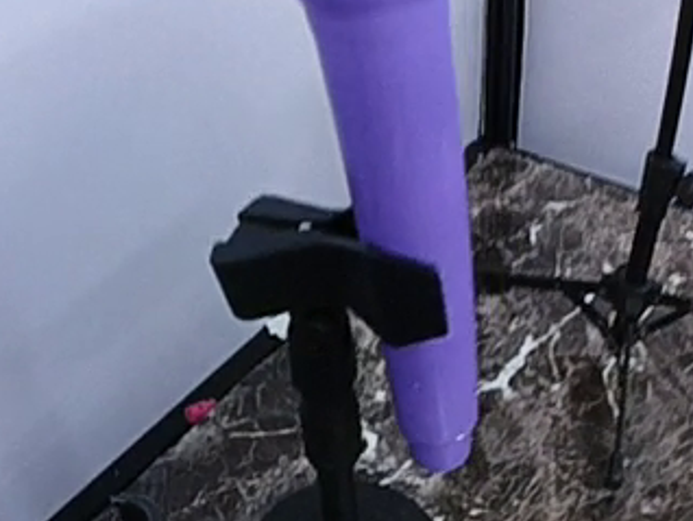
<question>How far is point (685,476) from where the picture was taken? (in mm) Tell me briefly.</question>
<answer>Point (685,476) is at a depth of 410 mm.</answer>
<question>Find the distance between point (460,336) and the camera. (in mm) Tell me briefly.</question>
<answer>From the viewpoint of this photo, point (460,336) is 234 mm away.</answer>
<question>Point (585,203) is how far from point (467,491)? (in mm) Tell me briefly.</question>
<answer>Between point (467,491) and point (585,203), the distance is 323 mm.</answer>
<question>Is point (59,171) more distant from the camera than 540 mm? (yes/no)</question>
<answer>No.</answer>
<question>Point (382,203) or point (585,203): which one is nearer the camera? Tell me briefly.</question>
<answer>Between point (382,203) and point (585,203), the one closer to the camera is point (382,203).</answer>
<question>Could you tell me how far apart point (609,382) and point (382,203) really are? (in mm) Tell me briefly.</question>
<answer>The vector from point (609,382) to point (382,203) has a length of 334 mm.</answer>
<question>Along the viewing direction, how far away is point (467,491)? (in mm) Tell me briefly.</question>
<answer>The distance from the camera to point (467,491) is 415 mm.</answer>
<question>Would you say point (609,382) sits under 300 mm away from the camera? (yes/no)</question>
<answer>No.</answer>
